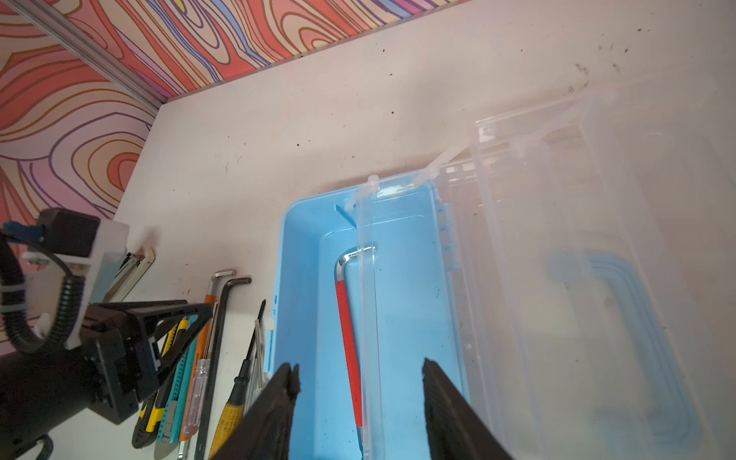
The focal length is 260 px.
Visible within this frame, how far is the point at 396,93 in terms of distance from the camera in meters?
0.358

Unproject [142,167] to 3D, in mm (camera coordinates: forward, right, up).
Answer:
(580, -476, 130)

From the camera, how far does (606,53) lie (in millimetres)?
266

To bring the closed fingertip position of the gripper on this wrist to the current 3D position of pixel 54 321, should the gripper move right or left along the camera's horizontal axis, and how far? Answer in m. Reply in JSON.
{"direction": "left", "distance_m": 0.190}

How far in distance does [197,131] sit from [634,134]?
663 millimetres

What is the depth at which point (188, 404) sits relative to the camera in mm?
308

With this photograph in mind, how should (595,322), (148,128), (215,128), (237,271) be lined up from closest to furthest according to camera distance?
(595,322), (237,271), (215,128), (148,128)

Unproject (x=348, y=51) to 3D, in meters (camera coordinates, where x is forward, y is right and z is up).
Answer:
(0.430, -0.009, 0.278)

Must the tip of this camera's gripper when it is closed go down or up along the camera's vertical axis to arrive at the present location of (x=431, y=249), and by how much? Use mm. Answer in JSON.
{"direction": "up", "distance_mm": 30}

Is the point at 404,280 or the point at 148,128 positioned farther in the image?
the point at 148,128

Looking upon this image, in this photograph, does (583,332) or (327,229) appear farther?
(327,229)

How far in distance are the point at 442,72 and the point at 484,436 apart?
37.8 centimetres

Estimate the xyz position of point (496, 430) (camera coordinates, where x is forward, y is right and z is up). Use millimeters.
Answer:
(202, 112, -148)

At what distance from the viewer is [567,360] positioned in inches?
7.84

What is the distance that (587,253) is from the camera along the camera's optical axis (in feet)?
0.708

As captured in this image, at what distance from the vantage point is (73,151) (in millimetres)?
544

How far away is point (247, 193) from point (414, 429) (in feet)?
1.193

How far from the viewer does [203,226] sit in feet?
1.398

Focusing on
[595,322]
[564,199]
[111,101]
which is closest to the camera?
[595,322]

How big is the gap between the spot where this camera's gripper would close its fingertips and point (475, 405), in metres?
0.178

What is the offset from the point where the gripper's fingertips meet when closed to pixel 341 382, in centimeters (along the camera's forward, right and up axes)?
(16.3, -1.1, -9.3)

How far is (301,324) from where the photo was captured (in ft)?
0.851

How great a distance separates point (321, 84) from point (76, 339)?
0.412 m

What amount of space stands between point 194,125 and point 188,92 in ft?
0.524

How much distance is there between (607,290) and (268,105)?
0.510 m

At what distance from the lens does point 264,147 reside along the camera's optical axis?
0.432 metres

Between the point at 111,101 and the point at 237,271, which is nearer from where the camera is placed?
the point at 237,271
